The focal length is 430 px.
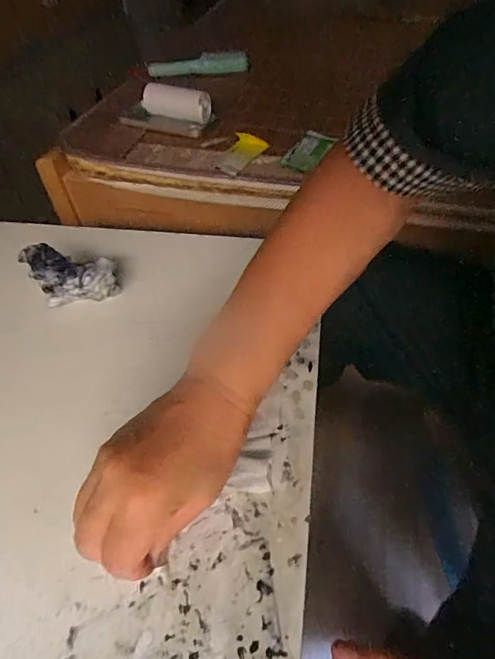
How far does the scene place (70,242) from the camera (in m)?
0.495

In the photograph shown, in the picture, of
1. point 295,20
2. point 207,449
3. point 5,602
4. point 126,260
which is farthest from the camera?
point 295,20

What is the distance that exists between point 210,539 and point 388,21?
0.649 m

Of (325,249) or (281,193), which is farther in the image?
(281,193)

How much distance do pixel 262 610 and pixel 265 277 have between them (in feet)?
0.660

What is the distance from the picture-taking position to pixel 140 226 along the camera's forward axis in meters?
0.684

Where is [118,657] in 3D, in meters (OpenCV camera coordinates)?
(-0.069, 0.180, 0.267)

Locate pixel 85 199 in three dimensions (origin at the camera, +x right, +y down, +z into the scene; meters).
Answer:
(-0.242, -0.207, 0.672)

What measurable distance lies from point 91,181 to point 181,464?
1.729 feet

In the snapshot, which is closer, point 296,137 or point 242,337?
point 242,337

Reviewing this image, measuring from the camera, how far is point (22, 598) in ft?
0.958

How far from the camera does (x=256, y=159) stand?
582mm

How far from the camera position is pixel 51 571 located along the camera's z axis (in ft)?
0.986

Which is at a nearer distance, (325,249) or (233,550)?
(325,249)

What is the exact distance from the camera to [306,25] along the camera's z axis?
56.3 centimetres

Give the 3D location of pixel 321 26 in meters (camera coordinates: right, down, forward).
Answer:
(0.105, -0.430, 0.554)

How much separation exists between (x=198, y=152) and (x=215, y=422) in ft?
1.521

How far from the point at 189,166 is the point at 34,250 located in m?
0.257

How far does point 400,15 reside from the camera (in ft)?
1.739

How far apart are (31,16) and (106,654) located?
0.631 metres

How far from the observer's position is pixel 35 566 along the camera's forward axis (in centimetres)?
30.5

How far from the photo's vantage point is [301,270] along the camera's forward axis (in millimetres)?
270

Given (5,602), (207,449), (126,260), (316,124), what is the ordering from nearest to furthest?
(207,449) < (5,602) < (126,260) < (316,124)
